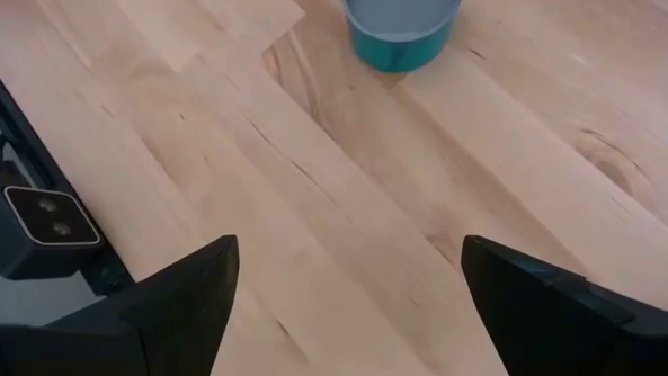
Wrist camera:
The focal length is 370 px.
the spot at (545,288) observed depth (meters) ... 0.074
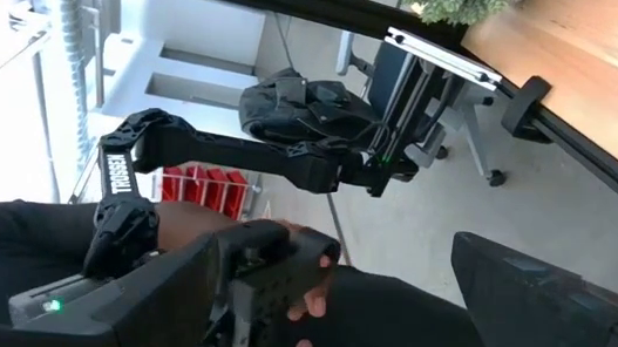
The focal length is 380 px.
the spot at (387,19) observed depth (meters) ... 0.490
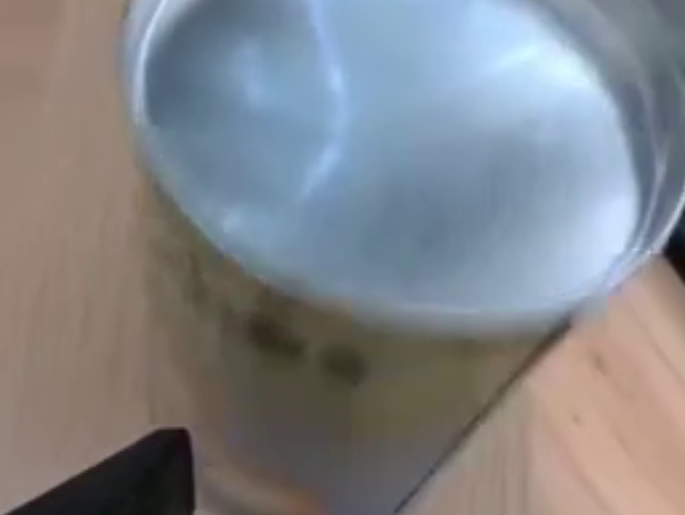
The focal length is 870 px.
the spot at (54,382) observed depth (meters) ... 0.177
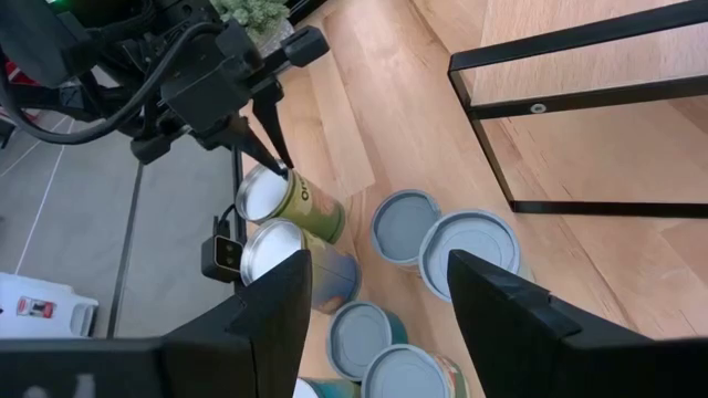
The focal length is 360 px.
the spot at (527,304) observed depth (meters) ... 0.070
